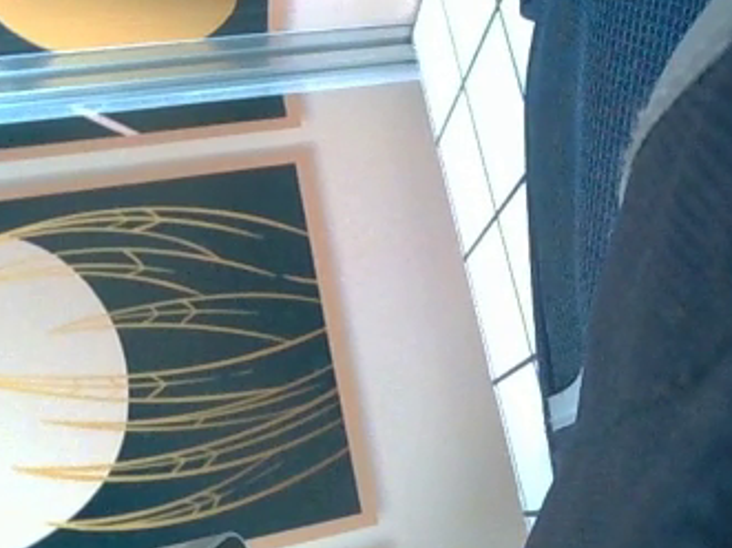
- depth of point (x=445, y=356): 29.0 inches
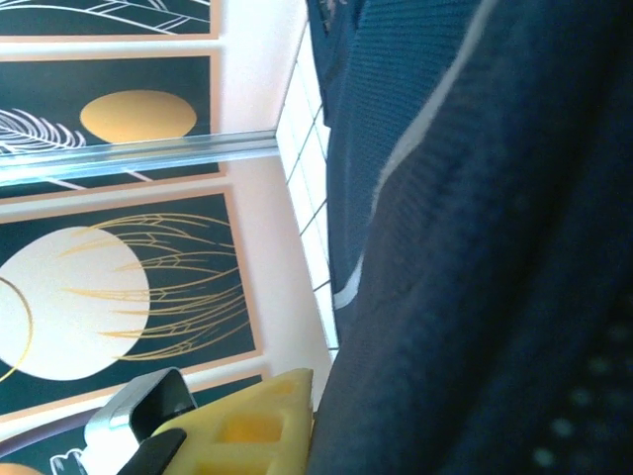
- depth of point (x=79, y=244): 26.6 inches
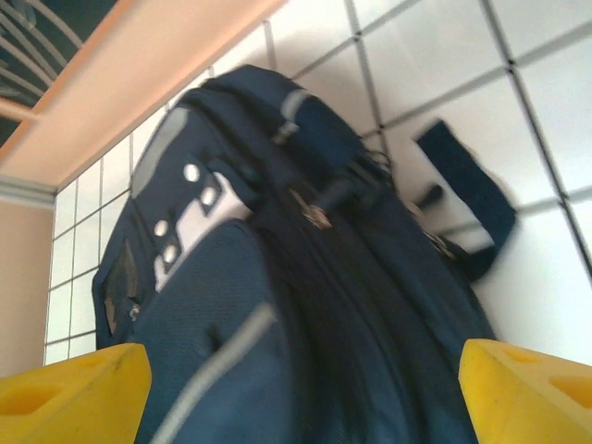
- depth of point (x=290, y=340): 5.7 inches
